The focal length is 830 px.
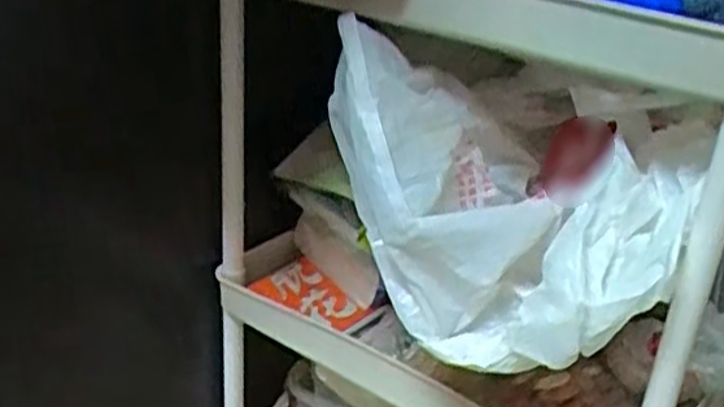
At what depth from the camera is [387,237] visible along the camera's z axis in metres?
0.407

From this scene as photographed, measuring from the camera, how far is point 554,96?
21.47 inches

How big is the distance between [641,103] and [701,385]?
16.9 cm

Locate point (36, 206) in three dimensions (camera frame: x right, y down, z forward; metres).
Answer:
(-0.220, 0.002, 0.558)

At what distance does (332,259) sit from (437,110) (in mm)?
209

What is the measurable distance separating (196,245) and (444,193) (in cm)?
29.4

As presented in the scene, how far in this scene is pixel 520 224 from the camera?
412 millimetres

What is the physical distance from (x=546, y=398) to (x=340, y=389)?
22.2 cm

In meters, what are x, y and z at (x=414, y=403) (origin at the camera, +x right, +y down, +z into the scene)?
(0.033, 0.127, 0.526)

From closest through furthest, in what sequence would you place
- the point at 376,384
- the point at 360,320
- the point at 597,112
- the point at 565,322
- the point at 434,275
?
the point at 565,322 < the point at 434,275 < the point at 597,112 < the point at 376,384 < the point at 360,320

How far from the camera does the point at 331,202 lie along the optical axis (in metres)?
0.605

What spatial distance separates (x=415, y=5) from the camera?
0.429 metres

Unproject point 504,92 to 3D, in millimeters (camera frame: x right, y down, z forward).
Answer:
(92, -72, 537)

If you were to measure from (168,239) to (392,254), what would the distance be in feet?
0.876

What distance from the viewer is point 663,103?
1.466 feet

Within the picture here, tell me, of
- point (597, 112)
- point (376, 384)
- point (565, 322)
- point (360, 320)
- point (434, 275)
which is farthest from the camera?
point (360, 320)

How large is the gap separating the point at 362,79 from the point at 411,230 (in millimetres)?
83

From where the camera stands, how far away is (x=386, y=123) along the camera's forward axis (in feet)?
1.337

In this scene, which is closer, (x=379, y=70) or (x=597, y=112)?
(x=379, y=70)

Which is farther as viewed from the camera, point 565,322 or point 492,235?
point 492,235

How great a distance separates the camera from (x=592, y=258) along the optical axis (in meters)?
0.377

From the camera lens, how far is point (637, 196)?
0.395m
